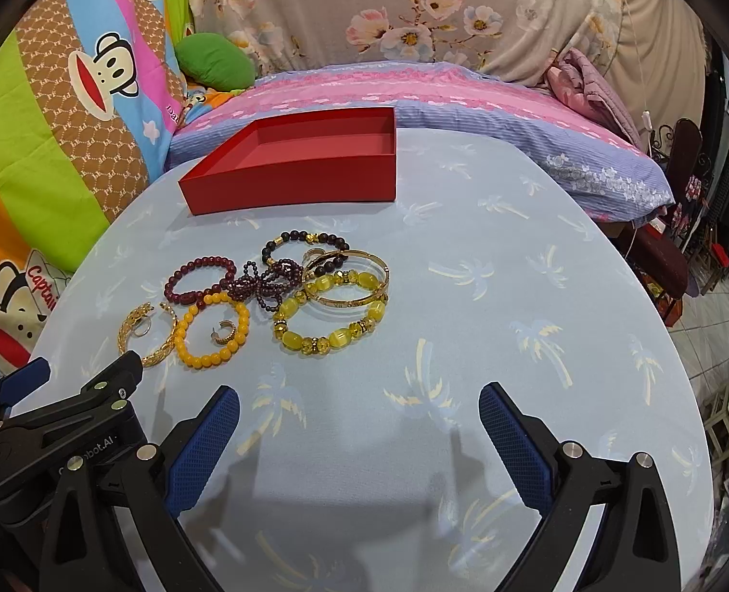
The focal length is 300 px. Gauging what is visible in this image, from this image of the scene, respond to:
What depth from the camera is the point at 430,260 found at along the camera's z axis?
225 mm

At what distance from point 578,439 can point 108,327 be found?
1.215 feet

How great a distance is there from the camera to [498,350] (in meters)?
0.168

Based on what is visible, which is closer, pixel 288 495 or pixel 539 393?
pixel 288 495

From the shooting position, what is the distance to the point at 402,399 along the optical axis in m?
0.153

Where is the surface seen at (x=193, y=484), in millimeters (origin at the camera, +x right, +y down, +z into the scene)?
(-51, 55, 65)

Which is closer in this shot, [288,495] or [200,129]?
[288,495]

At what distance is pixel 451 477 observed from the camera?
0.400 ft

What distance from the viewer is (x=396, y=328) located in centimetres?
18.5

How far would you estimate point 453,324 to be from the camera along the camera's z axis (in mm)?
185

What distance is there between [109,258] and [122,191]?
18.3 centimetres

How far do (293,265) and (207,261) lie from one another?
8.8cm

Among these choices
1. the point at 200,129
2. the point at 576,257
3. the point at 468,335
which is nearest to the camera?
the point at 468,335

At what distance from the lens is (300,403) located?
15.5 centimetres

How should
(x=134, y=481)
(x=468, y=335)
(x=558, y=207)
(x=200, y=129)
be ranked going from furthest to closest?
(x=200, y=129) > (x=558, y=207) > (x=468, y=335) > (x=134, y=481)

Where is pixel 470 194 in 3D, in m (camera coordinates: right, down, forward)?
(0.113, -0.109, 0.293)

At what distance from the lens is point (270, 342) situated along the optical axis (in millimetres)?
183

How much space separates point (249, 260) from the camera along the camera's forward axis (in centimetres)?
21.7

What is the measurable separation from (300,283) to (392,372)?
9.6cm

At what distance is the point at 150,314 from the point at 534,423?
268mm

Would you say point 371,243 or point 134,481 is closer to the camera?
point 134,481

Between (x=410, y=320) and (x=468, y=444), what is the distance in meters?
0.086

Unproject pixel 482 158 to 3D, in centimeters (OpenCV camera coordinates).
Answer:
(16.6, -19.4, 36.5)
